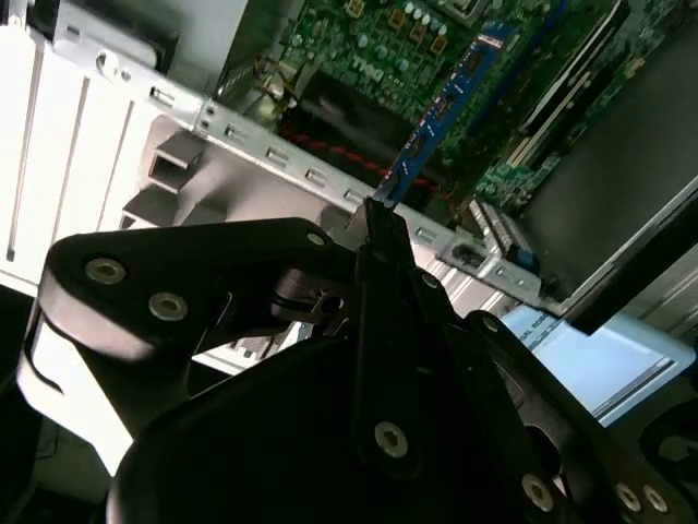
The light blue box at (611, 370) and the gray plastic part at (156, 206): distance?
About 0.521 metres.
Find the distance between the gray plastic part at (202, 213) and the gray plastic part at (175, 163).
Looks like 0.051 metres.
